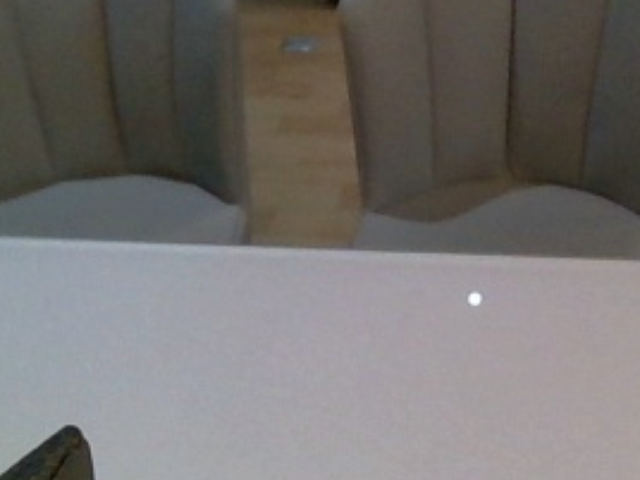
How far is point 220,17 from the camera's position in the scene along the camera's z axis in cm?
118.8

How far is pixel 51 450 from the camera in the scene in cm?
9.6

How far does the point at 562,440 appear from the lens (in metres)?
0.608

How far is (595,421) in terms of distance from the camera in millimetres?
621

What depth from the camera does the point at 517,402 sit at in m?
0.643

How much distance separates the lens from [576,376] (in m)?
0.660

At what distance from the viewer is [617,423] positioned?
0.617 metres
